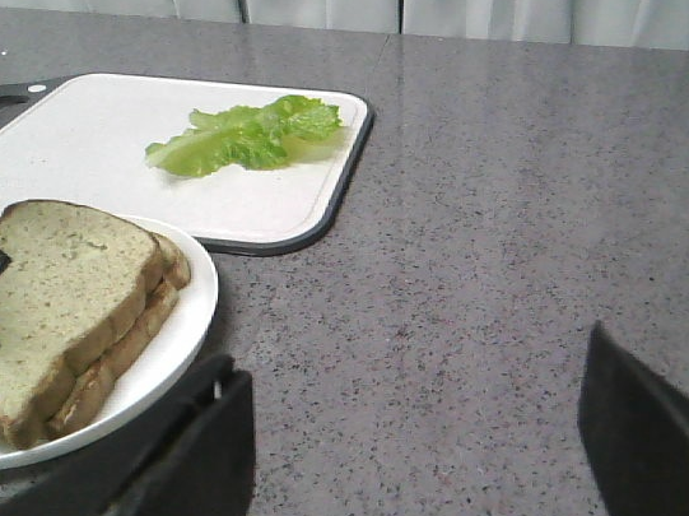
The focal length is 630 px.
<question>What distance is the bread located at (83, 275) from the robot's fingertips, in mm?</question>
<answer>Roughly 288 millimeters.</answer>
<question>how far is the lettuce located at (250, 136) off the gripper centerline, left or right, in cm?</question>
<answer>12.8 centimeters left.</answer>
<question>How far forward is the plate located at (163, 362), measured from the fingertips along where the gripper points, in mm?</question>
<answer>Roughly 186 millimeters.</answer>
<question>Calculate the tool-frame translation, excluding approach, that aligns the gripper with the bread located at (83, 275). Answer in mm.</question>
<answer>178 millimeters left, 76 millimeters down.</answer>
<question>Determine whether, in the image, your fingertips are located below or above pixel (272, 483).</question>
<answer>Above.</answer>
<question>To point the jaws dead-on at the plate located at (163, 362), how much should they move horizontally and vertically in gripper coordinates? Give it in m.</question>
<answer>0.129 meters left, 0.114 meters down.</answer>
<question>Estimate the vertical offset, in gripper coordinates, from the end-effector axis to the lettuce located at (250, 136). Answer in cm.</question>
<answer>4.1 centimeters down.</answer>
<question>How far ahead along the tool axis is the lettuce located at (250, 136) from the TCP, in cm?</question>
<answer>Roughly 40.1 centimeters.</answer>
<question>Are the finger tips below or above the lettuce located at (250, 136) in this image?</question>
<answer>Below.</answer>
